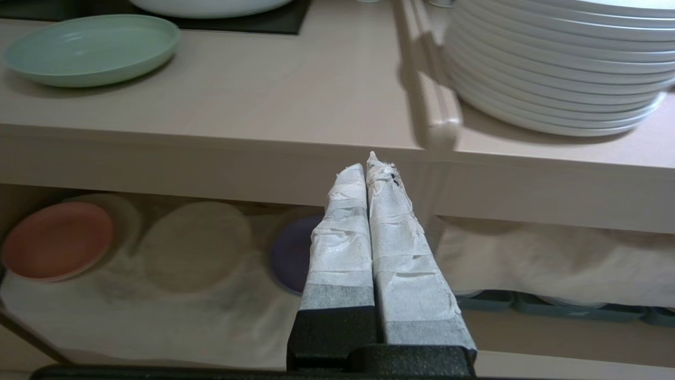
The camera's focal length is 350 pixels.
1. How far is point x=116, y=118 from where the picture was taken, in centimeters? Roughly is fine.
34 centimeters.
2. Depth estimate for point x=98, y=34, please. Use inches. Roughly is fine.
19 inches.
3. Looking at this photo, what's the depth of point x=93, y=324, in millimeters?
694 millimeters.
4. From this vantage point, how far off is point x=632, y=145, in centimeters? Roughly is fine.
34 centimeters.
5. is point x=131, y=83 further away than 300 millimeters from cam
Yep.
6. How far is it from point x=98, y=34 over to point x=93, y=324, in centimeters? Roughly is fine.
56 centimeters.
